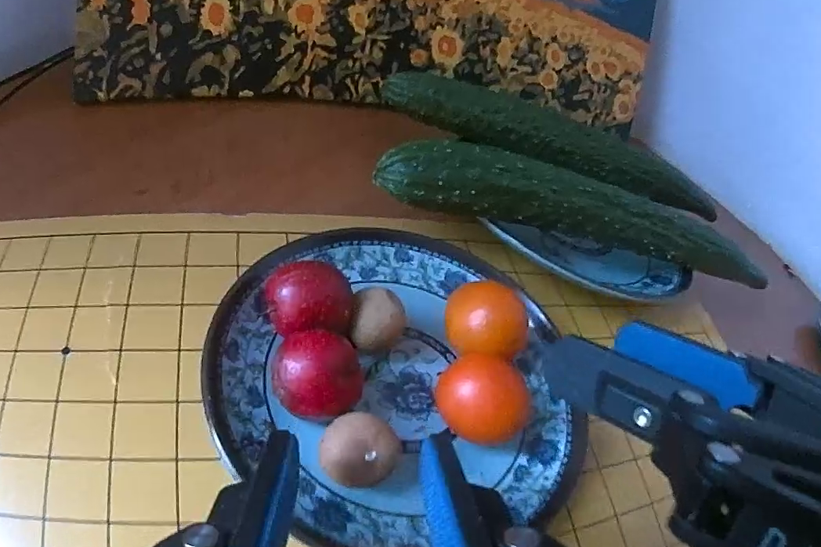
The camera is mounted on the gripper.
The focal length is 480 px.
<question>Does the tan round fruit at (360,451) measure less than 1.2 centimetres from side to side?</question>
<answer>No</answer>
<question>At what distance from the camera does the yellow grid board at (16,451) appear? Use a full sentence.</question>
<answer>The distance from the camera to the yellow grid board at (16,451) comes out to 13.4 centimetres.</answer>
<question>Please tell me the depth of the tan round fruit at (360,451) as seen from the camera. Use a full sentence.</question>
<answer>The photo places the tan round fruit at (360,451) at a depth of 13.8 centimetres.</answer>
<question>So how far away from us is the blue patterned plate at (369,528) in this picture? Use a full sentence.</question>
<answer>In this image, the depth of the blue patterned plate at (369,528) is roughly 14.2 centimetres.</answer>
